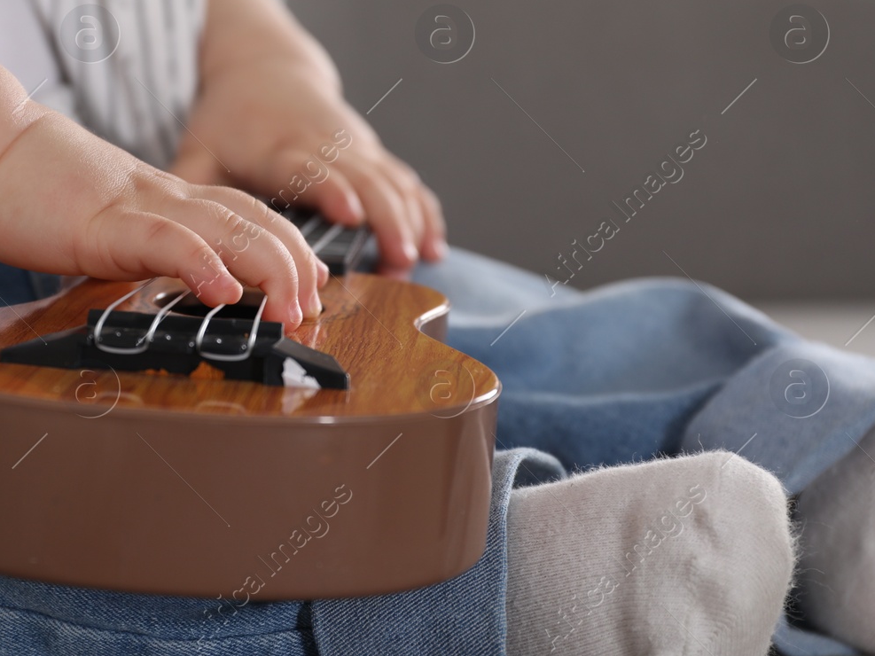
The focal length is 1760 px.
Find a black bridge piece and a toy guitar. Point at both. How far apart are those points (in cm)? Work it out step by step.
Black bridge piece: pixel (180, 347), depth ≈ 46.5 cm
Toy guitar: pixel (190, 441), depth ≈ 43.8 cm
Offset across the image ≈ 2.2 cm
Depth offset = 46.5 − 43.8 = 2.7 cm
Total distance = √(offset across the image² + depth offset²) = √(2.2² + 2.7²) = 3.5 cm
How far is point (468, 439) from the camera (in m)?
0.455
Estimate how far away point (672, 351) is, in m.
0.654
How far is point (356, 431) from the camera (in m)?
0.440
